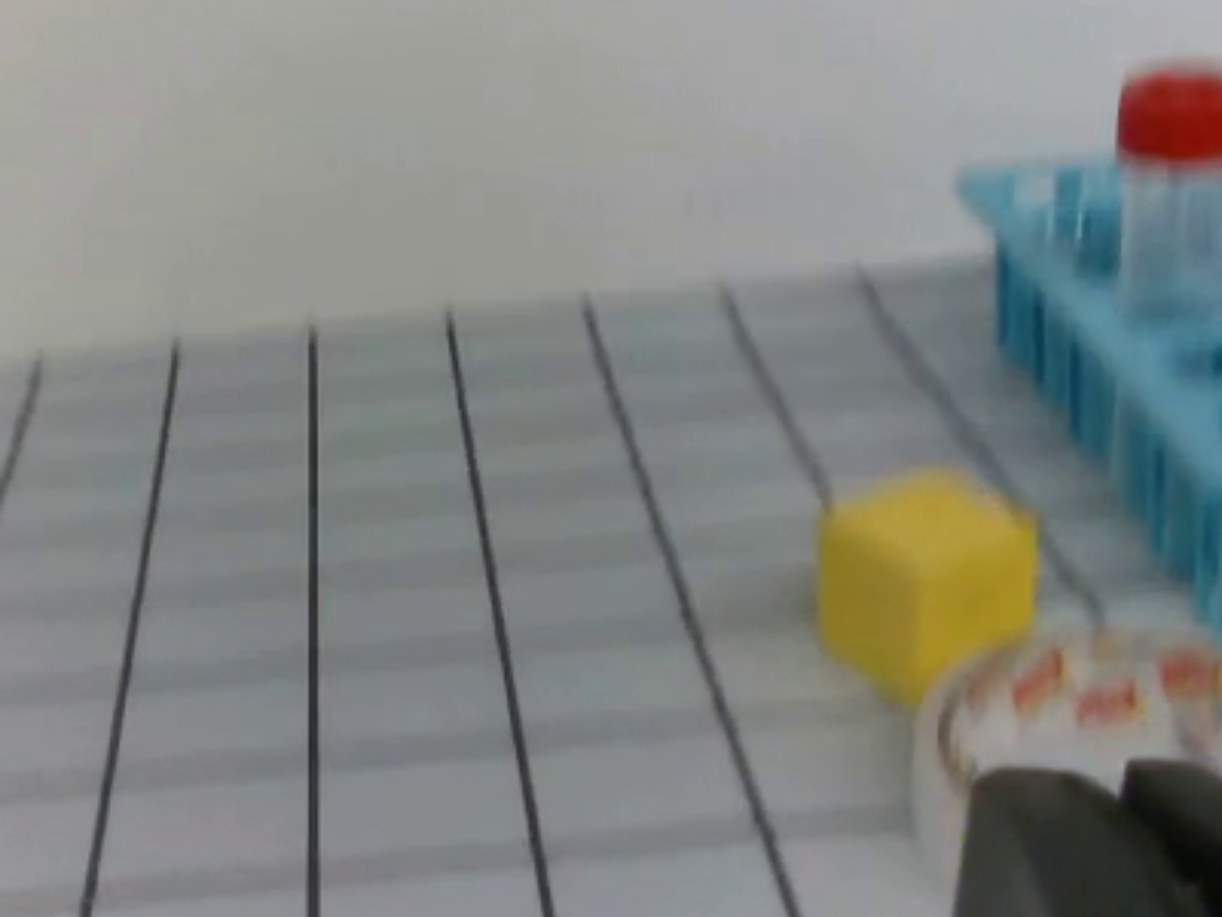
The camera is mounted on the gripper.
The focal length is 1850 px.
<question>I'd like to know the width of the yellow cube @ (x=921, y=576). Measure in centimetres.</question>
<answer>About 5.7 cm across.</answer>
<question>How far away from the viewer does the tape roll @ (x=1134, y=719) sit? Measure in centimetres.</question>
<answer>Roughly 43.2 cm.</answer>
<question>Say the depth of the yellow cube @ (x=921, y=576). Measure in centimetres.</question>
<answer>It's roughly 42.7 cm from the lens.</answer>
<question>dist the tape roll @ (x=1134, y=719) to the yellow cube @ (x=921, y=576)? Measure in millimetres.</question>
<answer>61 mm or so.</answer>
